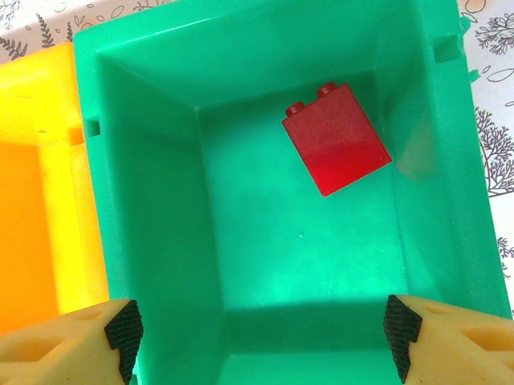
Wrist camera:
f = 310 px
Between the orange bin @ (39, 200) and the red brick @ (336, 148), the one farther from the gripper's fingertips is the orange bin.
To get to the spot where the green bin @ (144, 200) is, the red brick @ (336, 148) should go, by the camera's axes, 7.6 centimeters left, 2.1 centimeters down and 1.3 centimeters back.
